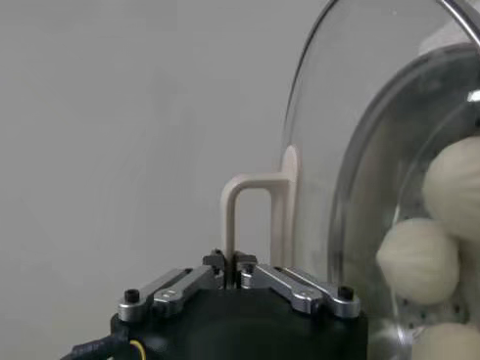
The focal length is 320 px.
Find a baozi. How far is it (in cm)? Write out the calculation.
Location: (416, 255)
Opposite edges: (417, 219), (417, 302)
Size in the image = 302 − 219 = 83 px
Real size ≈ 7.3 cm
Distance from the camera = focal length × real size / size in the image = 320 × 7.3 / 83 = 28.1 cm
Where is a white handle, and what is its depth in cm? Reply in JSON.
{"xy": [260, 181], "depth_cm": 22.8}
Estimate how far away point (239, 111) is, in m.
0.54
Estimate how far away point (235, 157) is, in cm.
53.6
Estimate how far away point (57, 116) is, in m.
0.54
